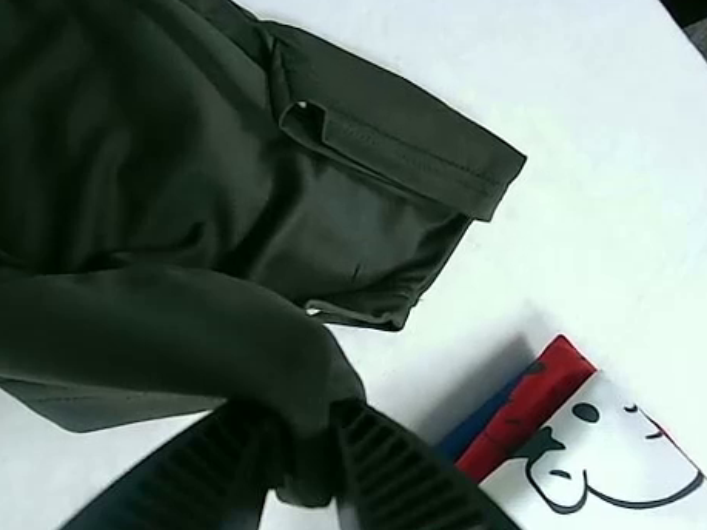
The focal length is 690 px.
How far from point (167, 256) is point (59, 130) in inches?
2.42

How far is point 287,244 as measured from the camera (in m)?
0.30

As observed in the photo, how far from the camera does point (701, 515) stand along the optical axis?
0.933ft

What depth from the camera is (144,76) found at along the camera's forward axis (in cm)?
28.6

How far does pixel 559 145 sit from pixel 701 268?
0.351 feet

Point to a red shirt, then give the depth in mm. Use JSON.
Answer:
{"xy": [538, 399], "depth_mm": 305}

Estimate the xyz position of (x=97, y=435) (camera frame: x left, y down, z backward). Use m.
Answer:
(0.104, 0.070, -0.280)

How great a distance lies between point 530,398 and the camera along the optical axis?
0.31 metres

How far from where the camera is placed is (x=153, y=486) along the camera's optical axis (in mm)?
99

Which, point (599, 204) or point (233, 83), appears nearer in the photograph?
point (233, 83)

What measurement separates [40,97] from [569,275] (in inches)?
10.03

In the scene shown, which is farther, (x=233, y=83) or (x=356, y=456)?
(x=233, y=83)

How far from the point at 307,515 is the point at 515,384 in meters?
0.11

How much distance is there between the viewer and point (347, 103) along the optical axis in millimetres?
312

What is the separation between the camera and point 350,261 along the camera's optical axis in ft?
1.02

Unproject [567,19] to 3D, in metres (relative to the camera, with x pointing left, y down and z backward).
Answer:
(-0.111, -0.127, -0.371)

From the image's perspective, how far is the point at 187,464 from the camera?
0.11 meters

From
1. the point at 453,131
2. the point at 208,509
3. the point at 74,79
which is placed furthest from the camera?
the point at 453,131
